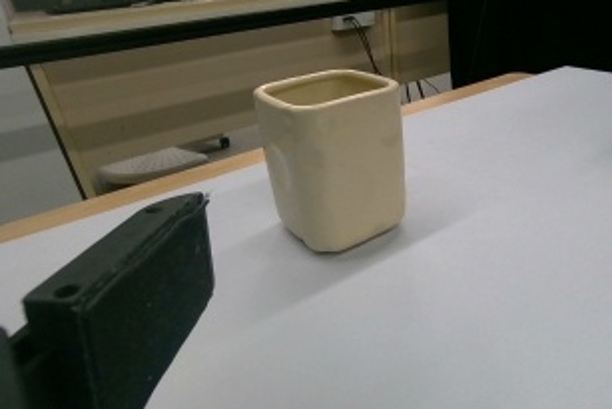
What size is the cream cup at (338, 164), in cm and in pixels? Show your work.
Physical size ≈ 13.0 cm
Edges: (323, 73), (352, 246)
Size in pixels = √((352 − 323)² + (246 − 73)²) = 175 px
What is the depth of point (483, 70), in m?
1.608
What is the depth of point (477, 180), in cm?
38.3
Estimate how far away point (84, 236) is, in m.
0.353
